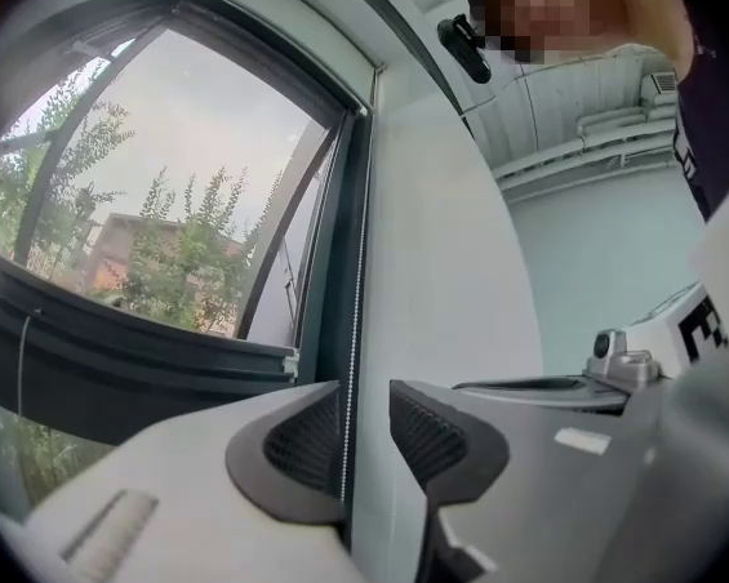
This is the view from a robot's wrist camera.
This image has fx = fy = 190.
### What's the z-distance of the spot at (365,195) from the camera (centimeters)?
38.1cm

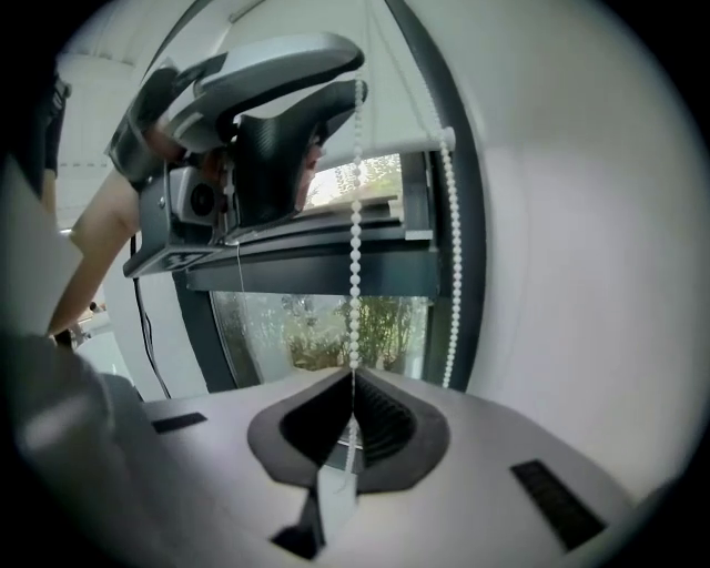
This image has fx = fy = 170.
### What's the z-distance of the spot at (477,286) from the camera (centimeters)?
14.1cm

